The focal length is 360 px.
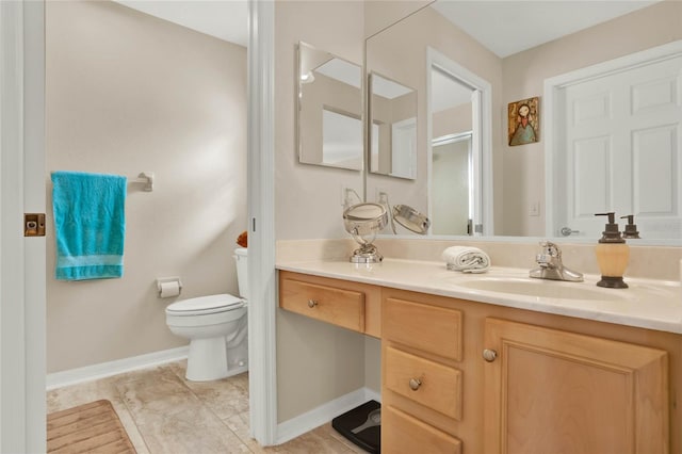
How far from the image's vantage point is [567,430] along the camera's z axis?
72 centimetres

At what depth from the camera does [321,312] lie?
4.51ft

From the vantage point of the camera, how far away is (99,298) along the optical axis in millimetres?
2342

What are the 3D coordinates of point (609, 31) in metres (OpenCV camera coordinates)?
(0.90, -0.65, 1.19)

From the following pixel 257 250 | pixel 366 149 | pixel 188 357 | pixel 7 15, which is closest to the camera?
pixel 7 15

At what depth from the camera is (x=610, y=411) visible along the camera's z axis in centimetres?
67

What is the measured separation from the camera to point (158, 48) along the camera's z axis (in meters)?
2.57

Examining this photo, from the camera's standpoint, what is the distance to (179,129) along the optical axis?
8.79ft

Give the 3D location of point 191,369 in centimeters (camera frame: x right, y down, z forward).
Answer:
(-95, 91, 227)

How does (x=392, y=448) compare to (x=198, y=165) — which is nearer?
(x=392, y=448)

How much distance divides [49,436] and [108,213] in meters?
1.29

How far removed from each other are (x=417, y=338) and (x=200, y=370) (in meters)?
1.76

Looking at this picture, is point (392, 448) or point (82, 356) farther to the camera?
point (82, 356)

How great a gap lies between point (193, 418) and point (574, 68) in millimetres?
2244

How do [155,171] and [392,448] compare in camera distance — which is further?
[155,171]

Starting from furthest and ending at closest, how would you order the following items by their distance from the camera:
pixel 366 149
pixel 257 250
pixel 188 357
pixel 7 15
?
pixel 188 357 → pixel 366 149 → pixel 257 250 → pixel 7 15

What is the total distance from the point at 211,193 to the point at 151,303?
92 centimetres

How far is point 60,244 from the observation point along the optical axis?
7.12 ft

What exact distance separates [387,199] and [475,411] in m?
1.23

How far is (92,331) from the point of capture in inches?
91.0

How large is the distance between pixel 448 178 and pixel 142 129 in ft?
6.99

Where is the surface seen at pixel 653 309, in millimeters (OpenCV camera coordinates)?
(613, 162, 698)

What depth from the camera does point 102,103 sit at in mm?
2350
